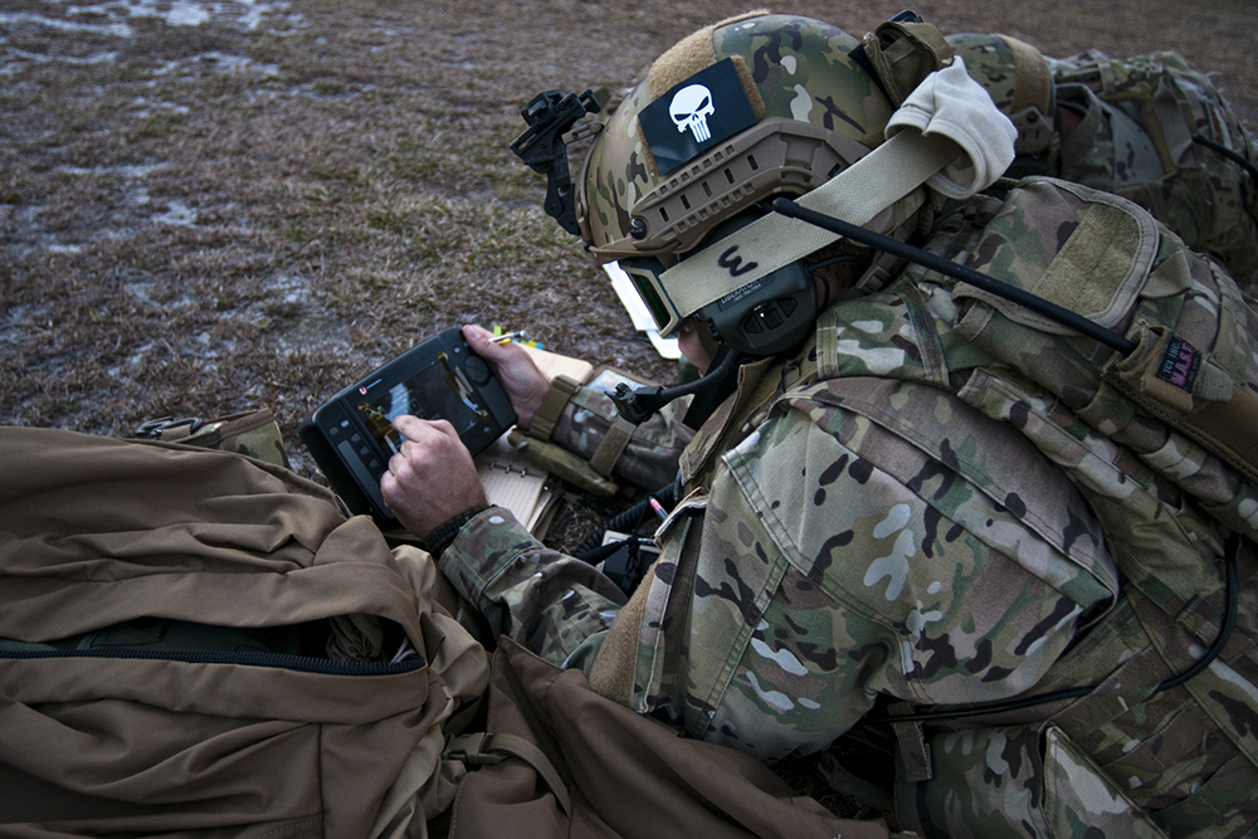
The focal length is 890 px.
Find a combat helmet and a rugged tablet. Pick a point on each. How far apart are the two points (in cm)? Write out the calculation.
Combat helmet: pixel (746, 159), depth ≈ 59.8 cm
Rugged tablet: pixel (399, 393), depth ≈ 89.4 cm
Offset across the image ≈ 34.2 cm
Depth offset = 89.4 − 59.8 = 29.6 cm
Distance = √(offset across the image² + depth offset²) = √(34.2² + 29.6²) = 45.2 cm
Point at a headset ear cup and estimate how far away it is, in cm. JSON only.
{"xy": [766, 312], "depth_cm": 61.0}
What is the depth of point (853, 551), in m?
0.557
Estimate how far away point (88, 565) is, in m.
0.603
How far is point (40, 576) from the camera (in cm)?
59.1
